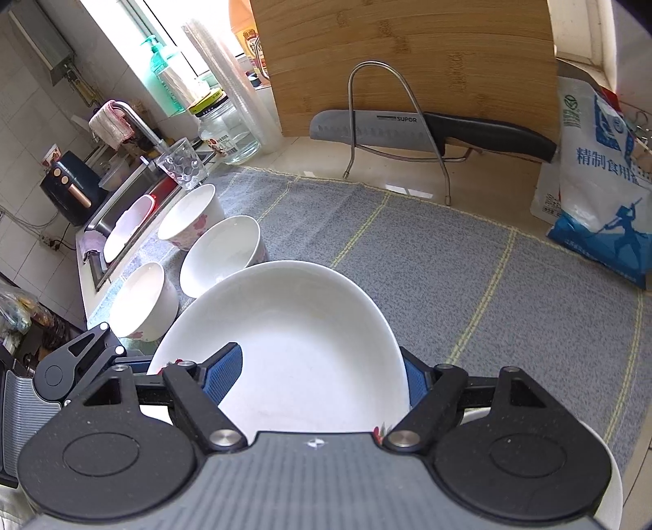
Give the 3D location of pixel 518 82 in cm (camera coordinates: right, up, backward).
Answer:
(17.5, 16.8, -17.5)

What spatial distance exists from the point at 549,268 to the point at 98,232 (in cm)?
128.5

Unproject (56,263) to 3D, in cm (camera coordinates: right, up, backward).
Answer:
(-170.7, 10.0, -145.2)

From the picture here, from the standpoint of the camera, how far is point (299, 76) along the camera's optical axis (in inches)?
12.75

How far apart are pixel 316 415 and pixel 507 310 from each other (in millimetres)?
170

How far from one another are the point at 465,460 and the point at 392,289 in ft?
0.73

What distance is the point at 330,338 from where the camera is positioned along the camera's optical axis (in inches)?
6.26

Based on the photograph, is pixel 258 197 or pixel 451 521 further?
pixel 258 197

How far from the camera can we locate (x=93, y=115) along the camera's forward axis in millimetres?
1144

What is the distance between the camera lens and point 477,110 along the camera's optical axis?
8.65 inches

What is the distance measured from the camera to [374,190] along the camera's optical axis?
0.34 m

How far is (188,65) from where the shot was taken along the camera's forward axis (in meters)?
0.65

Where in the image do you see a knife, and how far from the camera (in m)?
(490,134), 0.212 m

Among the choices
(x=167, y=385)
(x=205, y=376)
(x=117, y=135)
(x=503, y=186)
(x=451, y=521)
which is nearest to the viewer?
(x=451, y=521)

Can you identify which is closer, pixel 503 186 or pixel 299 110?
pixel 503 186

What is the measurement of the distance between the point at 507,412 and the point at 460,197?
0.909ft

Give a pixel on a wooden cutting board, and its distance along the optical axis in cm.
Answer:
(408, 57), 22.8 cm

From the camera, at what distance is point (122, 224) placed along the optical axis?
29.12 inches

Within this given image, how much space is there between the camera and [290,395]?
153mm
